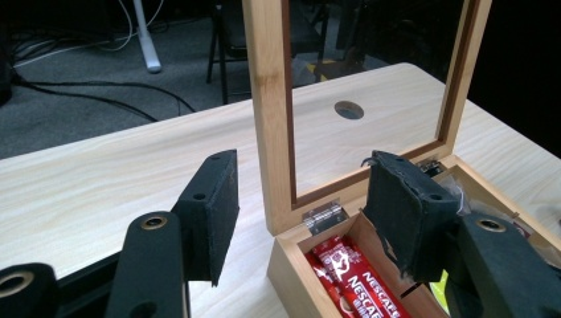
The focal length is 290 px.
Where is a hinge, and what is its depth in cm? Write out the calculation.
Location: (326, 215)
Edge pixels: (319, 207), (329, 227)
Size in the image = sqrt((329 - 319)^2 + (227 - 207)^2) = 22 px
Real size: about 1.8 cm
Depth = focal length * real size / size in the image = 290 * 1.8 / 22 = 23.7 cm
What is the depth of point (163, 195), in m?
0.320
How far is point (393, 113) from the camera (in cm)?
25.5
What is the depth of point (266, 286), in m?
0.268
